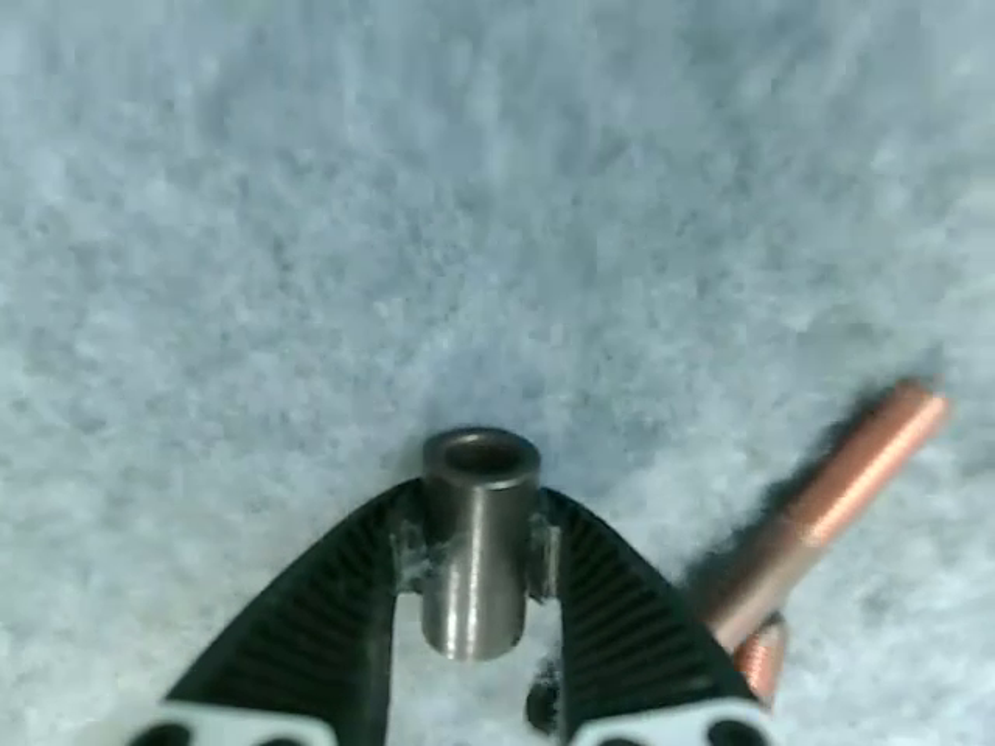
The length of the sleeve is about 3.8 cm.
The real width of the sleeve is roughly 1.7 cm.
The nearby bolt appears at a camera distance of 11.1 cm.
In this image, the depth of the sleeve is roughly 10.6 cm.
